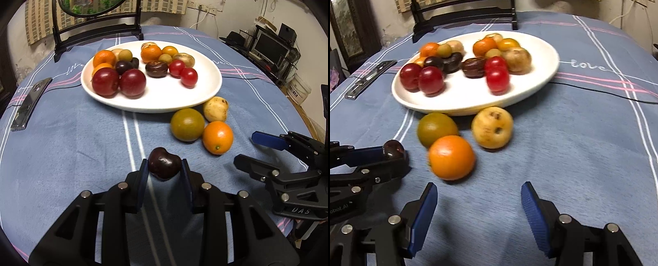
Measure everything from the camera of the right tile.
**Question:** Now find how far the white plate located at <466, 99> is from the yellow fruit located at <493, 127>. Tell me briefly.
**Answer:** 8.5 centimeters

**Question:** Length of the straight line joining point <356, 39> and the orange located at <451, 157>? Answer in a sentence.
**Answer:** I'd say 180.0 centimeters.

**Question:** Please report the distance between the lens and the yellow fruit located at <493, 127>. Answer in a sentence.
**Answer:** It's 14.6 centimeters away.

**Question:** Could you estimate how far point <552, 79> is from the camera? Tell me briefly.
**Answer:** Depth: 23.1 centimeters.

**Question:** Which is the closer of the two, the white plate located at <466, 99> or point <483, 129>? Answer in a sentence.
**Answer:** I'd say point <483, 129>.

